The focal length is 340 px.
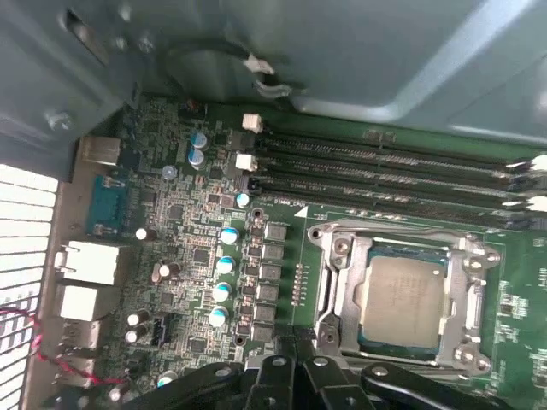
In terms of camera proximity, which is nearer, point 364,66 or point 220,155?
point 364,66

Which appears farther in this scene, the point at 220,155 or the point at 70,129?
the point at 220,155

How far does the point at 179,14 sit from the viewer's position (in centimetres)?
11.7

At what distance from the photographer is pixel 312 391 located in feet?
0.33

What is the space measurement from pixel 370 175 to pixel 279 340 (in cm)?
9.8

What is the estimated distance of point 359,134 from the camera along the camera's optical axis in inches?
7.30

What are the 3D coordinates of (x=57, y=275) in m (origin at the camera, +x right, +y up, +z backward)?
(-0.096, -0.030, -0.149)

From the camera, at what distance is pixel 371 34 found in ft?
0.39

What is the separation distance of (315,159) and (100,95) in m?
0.11

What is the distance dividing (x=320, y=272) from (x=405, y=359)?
6.1cm

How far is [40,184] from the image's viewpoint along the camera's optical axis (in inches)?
5.30

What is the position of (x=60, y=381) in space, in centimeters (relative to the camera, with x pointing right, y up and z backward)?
(-10.2, -8.2, -16.0)

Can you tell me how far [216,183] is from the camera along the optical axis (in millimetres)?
184

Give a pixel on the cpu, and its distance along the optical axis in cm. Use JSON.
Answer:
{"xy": [402, 295], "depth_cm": 17.2}

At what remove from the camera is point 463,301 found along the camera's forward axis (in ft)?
0.57

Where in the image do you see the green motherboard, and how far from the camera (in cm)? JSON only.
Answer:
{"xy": [197, 257], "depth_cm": 18.0}

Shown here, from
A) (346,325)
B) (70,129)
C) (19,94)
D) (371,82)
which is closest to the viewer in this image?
(19,94)

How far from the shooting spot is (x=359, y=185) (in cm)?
18.0
